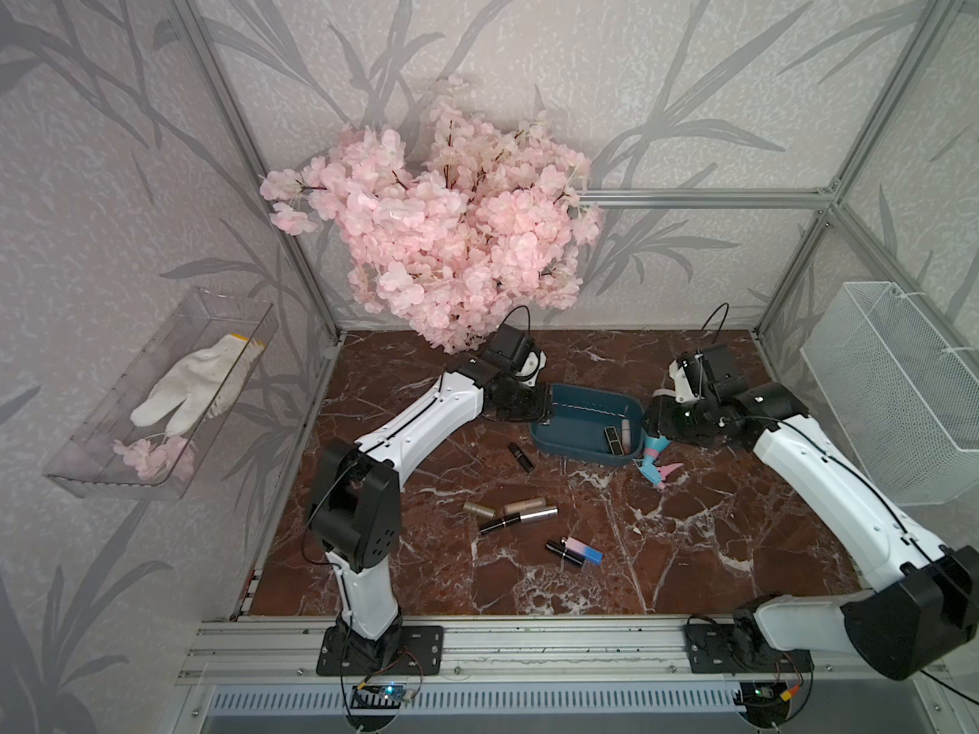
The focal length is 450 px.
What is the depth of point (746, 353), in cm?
118.6
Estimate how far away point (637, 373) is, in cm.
116.4
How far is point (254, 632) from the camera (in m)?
0.78
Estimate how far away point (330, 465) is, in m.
0.49
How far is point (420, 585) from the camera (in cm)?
81.9
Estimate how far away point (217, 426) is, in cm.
65.9
